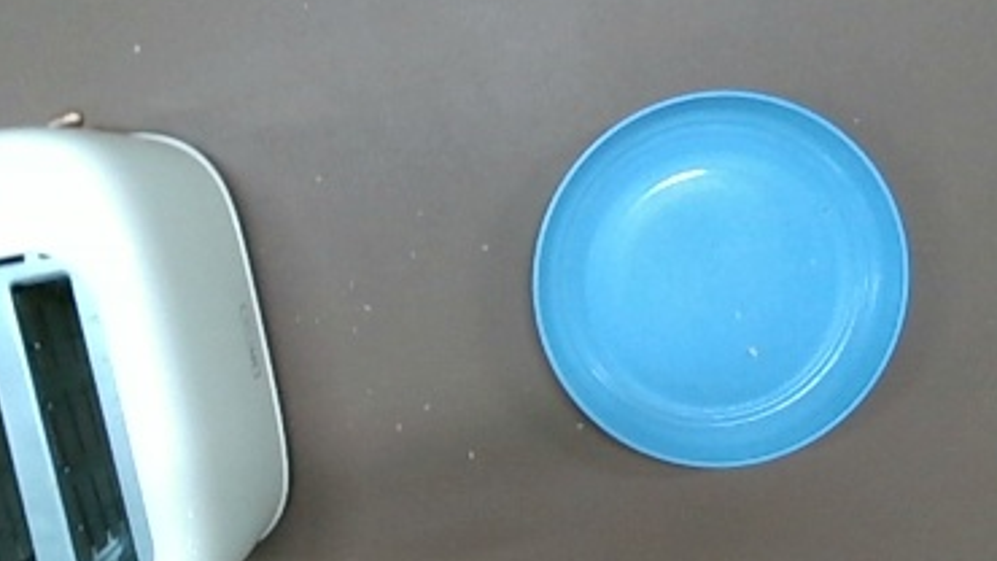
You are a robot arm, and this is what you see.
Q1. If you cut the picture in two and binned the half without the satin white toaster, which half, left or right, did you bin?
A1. Right

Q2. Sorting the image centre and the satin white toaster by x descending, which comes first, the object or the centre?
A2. The centre

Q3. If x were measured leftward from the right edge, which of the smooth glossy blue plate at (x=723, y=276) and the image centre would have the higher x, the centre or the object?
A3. The centre

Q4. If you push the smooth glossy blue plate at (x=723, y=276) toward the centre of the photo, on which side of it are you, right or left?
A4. Right

